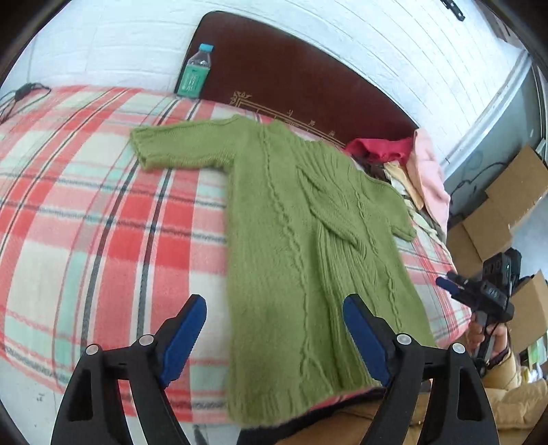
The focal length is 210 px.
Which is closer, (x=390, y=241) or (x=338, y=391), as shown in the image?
(x=338, y=391)

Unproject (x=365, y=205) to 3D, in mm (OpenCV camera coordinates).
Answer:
(178, -64, 385)

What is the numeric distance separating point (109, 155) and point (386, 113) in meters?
0.701

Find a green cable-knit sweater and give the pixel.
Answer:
(301, 240)

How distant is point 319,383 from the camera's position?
153 mm

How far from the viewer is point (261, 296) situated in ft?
0.612

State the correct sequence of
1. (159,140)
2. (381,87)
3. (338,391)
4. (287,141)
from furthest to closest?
1. (381,87)
2. (287,141)
3. (159,140)
4. (338,391)

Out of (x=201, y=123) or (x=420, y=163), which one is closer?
(x=201, y=123)

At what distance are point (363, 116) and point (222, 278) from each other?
0.606m

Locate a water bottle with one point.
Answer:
(195, 71)

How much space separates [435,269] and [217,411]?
568mm

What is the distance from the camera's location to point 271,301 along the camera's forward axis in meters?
0.187

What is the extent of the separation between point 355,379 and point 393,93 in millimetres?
724

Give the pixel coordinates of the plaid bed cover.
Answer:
(85, 222)

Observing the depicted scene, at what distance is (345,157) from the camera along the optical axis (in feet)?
1.405

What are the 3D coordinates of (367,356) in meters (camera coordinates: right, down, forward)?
(0.040, 0.051, 0.075)

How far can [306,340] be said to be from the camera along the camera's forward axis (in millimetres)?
178

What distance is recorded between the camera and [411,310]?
28.0 cm

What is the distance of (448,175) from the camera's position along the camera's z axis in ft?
2.364

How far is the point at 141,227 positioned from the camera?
0.181 meters

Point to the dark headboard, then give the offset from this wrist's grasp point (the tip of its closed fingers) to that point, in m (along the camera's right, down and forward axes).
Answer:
(290,75), offset (0.039, -0.443, 0.283)
